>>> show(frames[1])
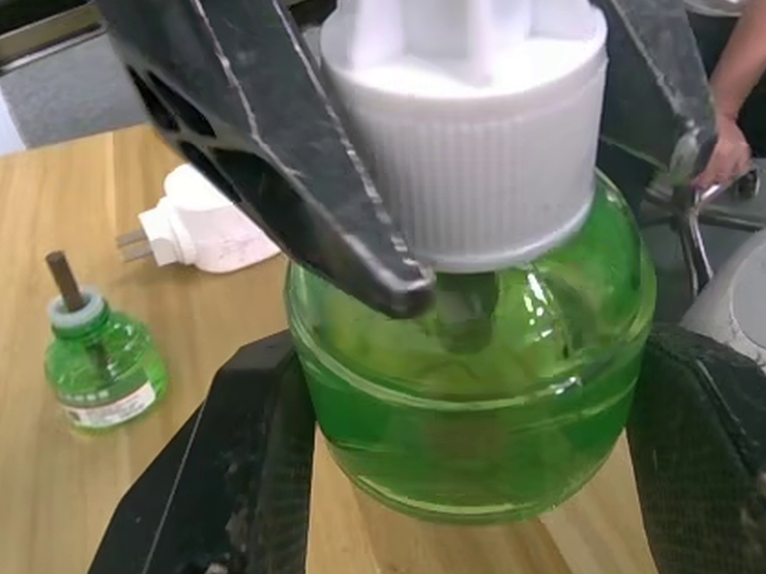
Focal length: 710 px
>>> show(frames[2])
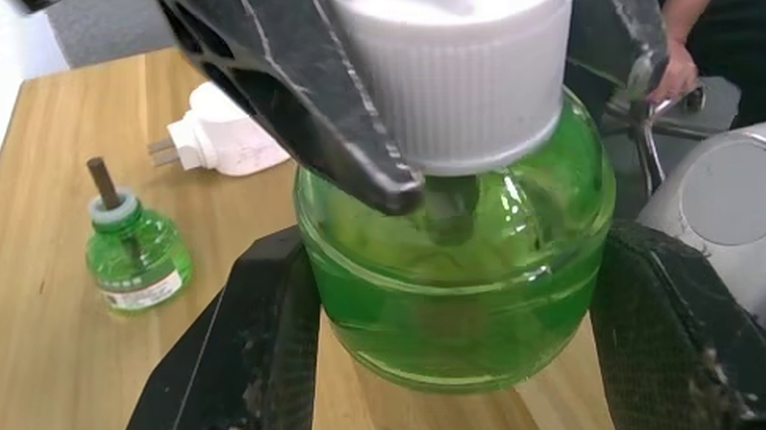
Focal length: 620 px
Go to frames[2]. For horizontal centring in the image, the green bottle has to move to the right.
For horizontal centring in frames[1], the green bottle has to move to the right.
